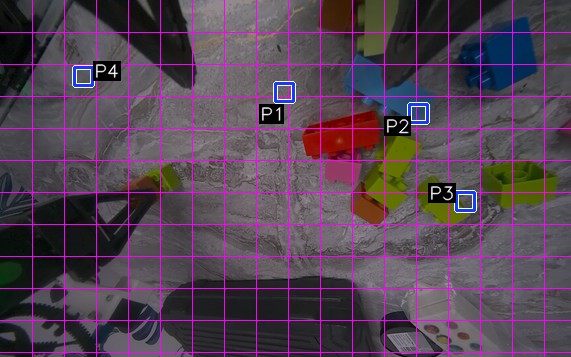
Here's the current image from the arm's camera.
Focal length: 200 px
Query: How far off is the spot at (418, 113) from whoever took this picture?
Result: 14.8 centimetres
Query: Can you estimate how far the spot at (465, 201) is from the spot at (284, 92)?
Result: 20.8 centimetres
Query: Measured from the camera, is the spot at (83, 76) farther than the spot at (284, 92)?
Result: yes
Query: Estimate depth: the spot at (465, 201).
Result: 20.1 centimetres
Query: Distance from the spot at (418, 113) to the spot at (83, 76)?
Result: 36.9 centimetres
